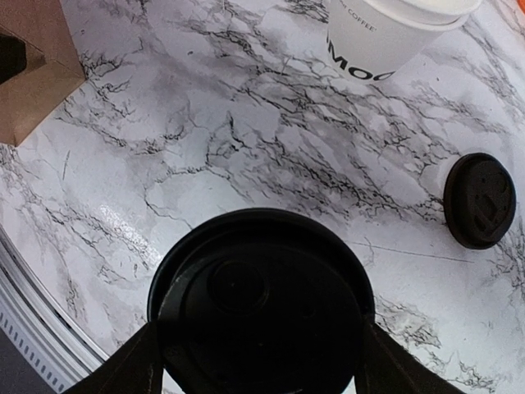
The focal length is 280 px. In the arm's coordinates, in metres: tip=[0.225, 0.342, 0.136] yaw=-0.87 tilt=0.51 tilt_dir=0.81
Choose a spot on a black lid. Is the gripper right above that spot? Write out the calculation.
Black lid: at (480, 193)
Where the gripper would land: (258, 338)
Error right in the image: about 0.185 m
Error up in the image: about 0.057 m
Image right, in the arm's axes = (cos(yaw), sin(yaw)) = (cos(-0.87), sin(-0.87)) = (0.645, -0.764)
Image up, in the arm's axes = (-sin(yaw), cos(yaw)) = (0.764, 0.645)
Move = error right * image right + error up * image up = 0.185 * (0.645, -0.764) + 0.057 * (0.764, 0.645) = (0.163, -0.105) m
Target = tip + move = (0.225, 0.342) + (0.163, -0.105) = (0.388, 0.237) m
Length of the move = sqrt(0.163^2 + (-0.105)^2) = 0.194 m
Lined up (within 0.02 m)? 0.194 >= 0.02, so no
